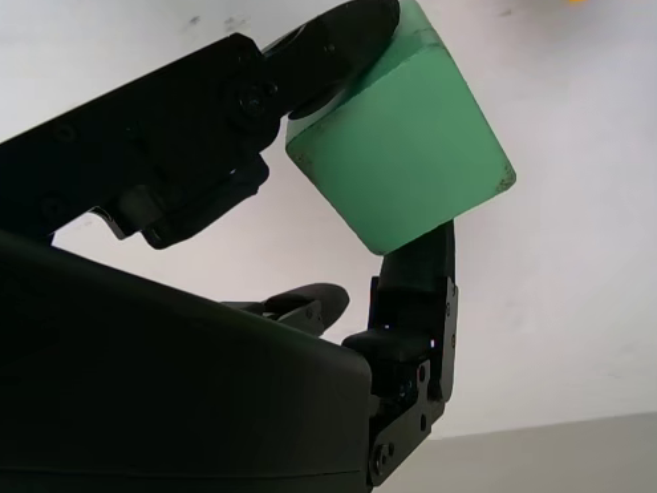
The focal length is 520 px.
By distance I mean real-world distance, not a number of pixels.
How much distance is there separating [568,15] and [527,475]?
636 millimetres

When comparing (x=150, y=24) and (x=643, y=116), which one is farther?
(x=643, y=116)

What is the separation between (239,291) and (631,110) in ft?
1.02

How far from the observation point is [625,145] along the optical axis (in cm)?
35.3

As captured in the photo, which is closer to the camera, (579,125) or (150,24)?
(150,24)

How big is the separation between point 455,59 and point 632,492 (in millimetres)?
761

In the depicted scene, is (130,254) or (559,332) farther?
(559,332)

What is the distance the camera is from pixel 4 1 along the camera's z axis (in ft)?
0.87

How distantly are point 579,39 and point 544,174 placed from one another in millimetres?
98

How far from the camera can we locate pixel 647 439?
26.41 inches

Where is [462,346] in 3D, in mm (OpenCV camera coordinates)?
(127, 94, 500)

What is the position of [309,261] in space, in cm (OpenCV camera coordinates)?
(-1.5, 1.1, 41.0)

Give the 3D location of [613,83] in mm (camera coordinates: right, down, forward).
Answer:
(177, -101, 319)

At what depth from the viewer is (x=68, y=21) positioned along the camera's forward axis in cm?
27.3

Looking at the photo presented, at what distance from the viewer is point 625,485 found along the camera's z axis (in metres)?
0.76

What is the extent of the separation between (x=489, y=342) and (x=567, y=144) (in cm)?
22.0

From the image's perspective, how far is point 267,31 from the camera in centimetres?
28.4

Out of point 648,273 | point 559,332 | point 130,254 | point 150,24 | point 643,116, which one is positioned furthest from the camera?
point 559,332

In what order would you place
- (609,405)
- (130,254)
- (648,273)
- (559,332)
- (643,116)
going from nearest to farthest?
(643,116)
(130,254)
(648,273)
(559,332)
(609,405)

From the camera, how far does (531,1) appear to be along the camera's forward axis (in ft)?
0.92

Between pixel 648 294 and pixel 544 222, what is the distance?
15.4cm

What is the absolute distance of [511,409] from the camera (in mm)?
592

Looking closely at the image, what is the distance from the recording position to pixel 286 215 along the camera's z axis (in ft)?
1.24
